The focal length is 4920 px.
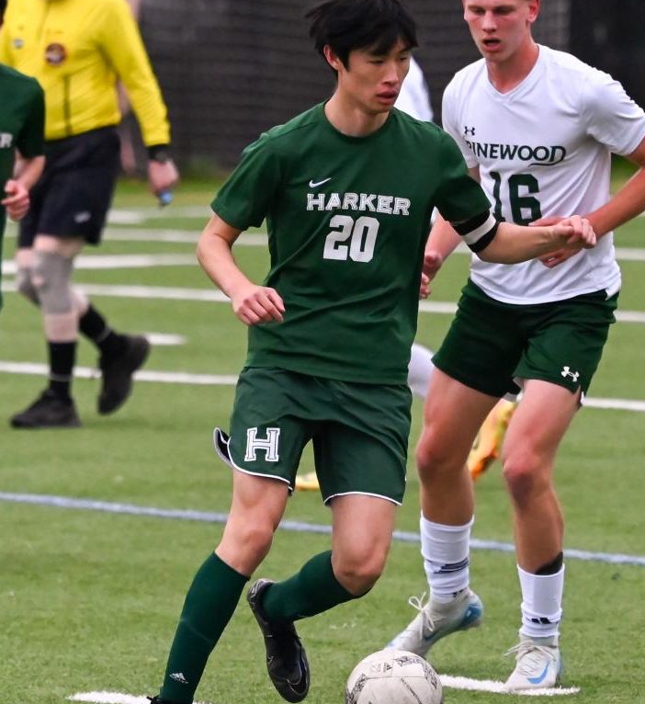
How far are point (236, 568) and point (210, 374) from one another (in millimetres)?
15788

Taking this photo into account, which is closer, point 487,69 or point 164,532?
point 487,69

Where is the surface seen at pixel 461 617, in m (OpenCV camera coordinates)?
(0.41, 0.78, 14.53)

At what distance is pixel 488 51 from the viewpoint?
44.8ft

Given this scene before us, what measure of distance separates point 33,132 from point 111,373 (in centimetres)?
727

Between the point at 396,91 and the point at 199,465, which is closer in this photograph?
the point at 396,91

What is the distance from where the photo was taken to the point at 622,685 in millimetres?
13791

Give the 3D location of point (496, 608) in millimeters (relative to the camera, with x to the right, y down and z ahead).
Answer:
(568, 838, 16041)

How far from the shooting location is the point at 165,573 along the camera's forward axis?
675 inches

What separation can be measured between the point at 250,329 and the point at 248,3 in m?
43.1

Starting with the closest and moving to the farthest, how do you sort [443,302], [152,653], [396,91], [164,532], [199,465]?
1. [396,91]
2. [152,653]
3. [164,532]
4. [199,465]
5. [443,302]

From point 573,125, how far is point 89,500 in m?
6.75

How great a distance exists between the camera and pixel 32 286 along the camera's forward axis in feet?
81.9

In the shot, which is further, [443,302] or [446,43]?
[446,43]

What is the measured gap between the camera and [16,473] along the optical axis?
21.6 meters

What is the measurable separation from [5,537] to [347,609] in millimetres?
2879

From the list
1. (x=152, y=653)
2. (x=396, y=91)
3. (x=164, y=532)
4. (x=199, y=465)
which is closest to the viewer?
(x=396, y=91)

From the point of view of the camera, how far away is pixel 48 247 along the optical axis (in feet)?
81.0

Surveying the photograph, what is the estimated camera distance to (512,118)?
13863mm

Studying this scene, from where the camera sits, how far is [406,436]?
12.7 m

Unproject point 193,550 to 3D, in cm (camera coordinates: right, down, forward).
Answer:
(-47, 73, 1796)

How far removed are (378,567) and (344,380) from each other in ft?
1.56

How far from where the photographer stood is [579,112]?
13747 millimetres
